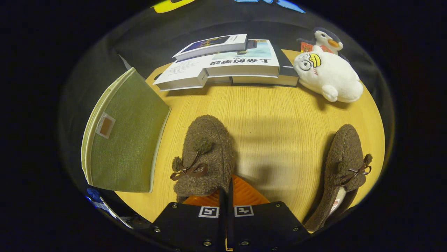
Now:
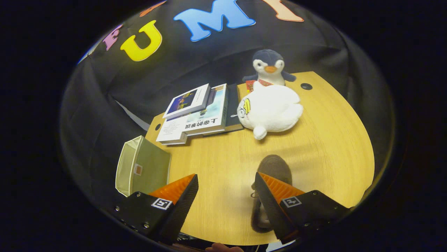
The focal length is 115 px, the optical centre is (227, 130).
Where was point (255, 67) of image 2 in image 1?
[318, 35]
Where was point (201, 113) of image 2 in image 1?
[238, 53]
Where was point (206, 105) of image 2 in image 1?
[246, 47]
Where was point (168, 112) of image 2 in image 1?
[183, 51]
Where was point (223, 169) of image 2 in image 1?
[269, 136]
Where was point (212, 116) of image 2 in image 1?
[260, 57]
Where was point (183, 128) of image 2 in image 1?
[207, 65]
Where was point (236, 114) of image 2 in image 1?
[291, 66]
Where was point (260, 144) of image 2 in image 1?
[321, 111]
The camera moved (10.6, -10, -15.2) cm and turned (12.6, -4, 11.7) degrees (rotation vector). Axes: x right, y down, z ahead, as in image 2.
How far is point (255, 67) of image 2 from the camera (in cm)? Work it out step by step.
Match in image 1: (318, 35)
Lens distortion: too large to triangulate
Depth ≈ 29.2 cm
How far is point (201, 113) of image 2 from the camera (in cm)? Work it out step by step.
Match in image 1: (238, 53)
Lens distortion: too large to triangulate
Depth ≈ 42.3 cm
